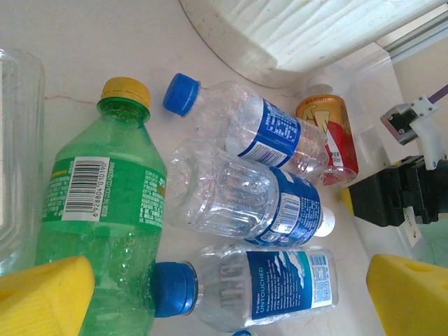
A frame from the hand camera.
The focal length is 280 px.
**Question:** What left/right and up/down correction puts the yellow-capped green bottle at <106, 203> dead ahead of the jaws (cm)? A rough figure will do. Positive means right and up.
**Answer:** (-6, 0)

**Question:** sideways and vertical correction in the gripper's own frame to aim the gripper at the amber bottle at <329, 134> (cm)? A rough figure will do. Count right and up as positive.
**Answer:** (11, -2)

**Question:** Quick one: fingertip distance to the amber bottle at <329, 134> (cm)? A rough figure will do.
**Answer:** 23

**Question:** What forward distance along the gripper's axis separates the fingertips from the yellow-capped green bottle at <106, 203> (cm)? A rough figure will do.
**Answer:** 4

